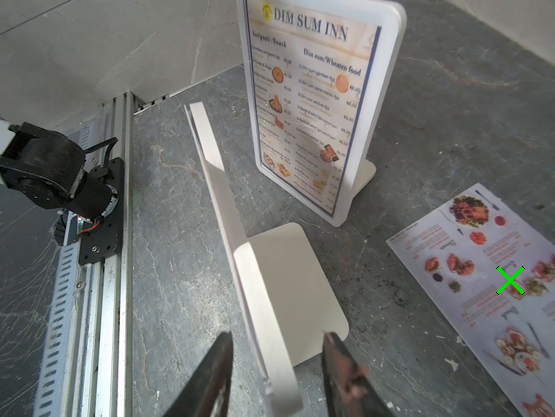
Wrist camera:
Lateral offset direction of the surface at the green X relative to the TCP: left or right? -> Hmm, right.
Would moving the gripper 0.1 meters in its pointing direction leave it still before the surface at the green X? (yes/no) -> Yes.
